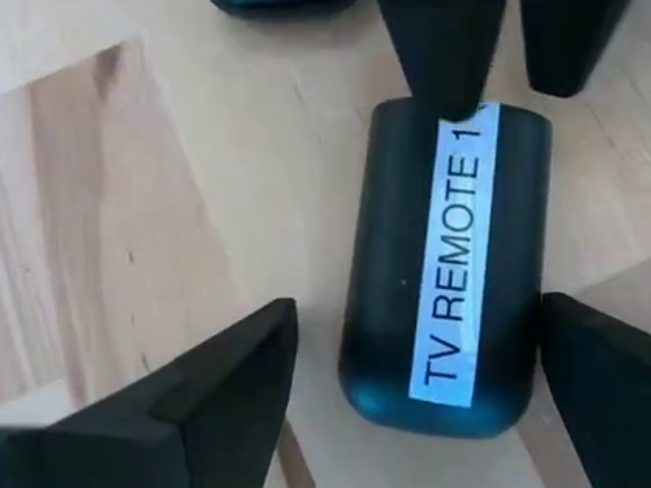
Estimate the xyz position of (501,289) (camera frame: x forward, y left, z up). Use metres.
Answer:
(0.090, -0.032, -0.008)

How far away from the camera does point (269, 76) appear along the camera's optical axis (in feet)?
0.376

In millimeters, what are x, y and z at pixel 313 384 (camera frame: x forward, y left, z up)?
(103, 2, -28)

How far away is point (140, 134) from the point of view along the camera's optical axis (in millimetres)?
116

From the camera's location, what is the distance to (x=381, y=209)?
97 millimetres

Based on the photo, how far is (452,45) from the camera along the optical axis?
0.255 feet

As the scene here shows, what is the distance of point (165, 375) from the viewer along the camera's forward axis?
0.234 feet

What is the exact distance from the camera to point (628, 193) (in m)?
0.097

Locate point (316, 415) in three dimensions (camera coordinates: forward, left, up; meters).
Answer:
(0.102, 0.002, -0.034)

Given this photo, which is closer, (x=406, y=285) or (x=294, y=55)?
(x=406, y=285)

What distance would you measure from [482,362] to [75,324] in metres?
0.083

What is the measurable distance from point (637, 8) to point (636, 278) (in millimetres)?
60

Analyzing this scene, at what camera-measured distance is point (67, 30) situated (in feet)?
0.403

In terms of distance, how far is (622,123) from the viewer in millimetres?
99

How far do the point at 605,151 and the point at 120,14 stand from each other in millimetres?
113

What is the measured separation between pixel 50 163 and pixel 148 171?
0.90 inches

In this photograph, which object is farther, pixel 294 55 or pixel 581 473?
pixel 294 55

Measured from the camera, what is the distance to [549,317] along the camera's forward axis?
9.5 cm

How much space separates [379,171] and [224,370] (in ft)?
0.159

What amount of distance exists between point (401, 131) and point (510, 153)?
21mm
